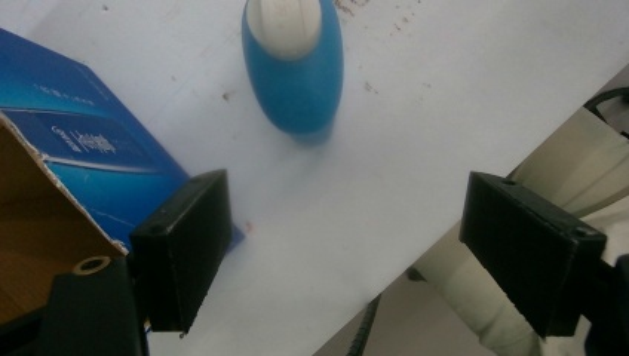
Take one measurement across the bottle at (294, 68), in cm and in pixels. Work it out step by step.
True size ≈ 4.9 cm
Edges: (247, 68), (341, 68)
Size in the image = 341 - 247 = 94 px
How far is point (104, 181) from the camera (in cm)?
20.6
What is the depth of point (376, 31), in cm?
31.9
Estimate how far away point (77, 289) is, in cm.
6.1
